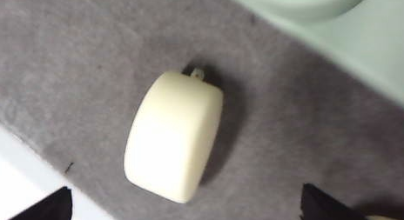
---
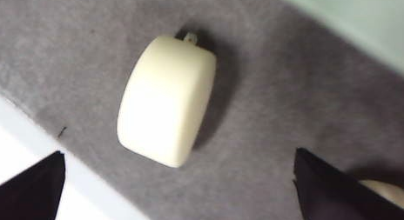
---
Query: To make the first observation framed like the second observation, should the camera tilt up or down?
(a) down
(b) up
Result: a
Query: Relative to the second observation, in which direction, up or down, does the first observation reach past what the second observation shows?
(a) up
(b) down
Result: a
